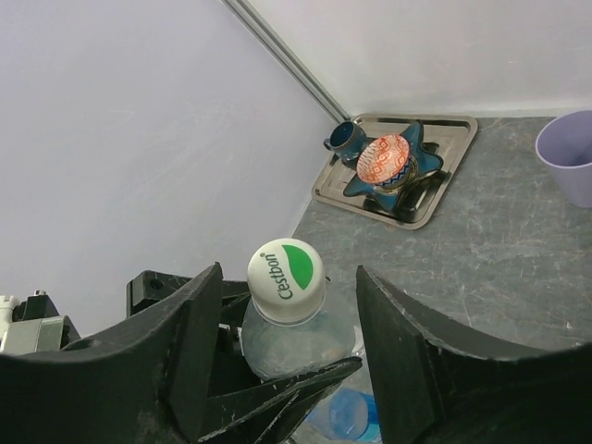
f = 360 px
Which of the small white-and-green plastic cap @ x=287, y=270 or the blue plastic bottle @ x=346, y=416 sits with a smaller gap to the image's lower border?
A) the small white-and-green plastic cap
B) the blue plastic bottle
B

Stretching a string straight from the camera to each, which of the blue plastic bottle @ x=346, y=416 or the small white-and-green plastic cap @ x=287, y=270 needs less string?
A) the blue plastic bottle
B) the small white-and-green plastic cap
B

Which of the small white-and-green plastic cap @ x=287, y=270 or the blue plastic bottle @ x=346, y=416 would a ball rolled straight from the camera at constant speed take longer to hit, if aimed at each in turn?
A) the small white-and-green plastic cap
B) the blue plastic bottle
B

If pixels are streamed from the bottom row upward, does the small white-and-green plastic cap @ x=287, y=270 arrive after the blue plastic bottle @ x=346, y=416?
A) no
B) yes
B

